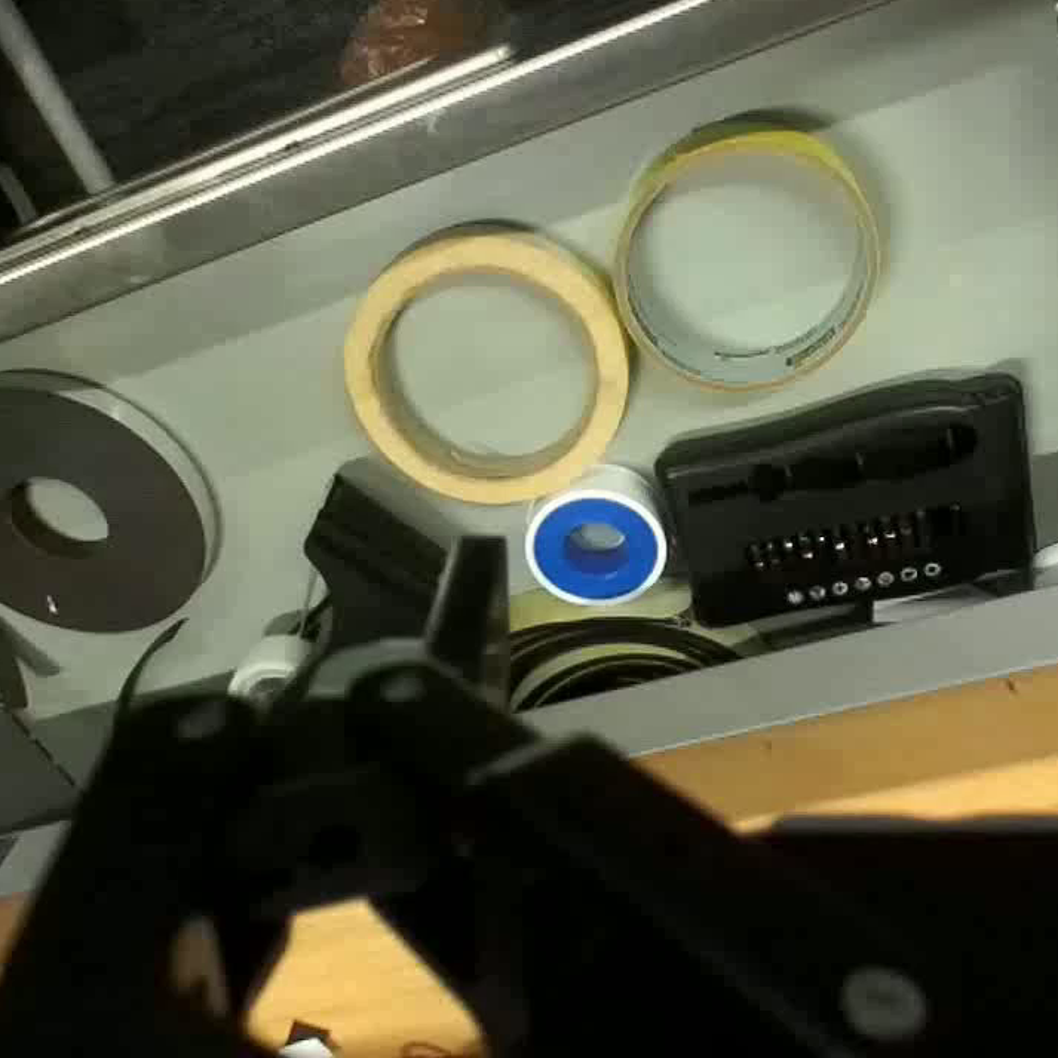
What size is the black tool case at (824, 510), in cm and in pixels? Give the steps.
Physical size ≈ 13.2 cm
Endpoints: (669, 550), (1029, 459)
Size in pixels = sqrt((1029 - 669)^2 + (550 - 459)^2) = 371 px
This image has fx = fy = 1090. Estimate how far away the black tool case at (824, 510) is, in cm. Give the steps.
Distance = focal length * physical size / size in pixels = 1090 * 13.2 / 371 = 38.8 cm
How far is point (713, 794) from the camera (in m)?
0.328
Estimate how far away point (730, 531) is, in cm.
40.6
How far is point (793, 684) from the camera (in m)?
0.354
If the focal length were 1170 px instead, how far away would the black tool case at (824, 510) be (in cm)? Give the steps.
Distance = focal length * physical size / size in pixels = 1170 * 13.2 / 371 = 41.6 cm
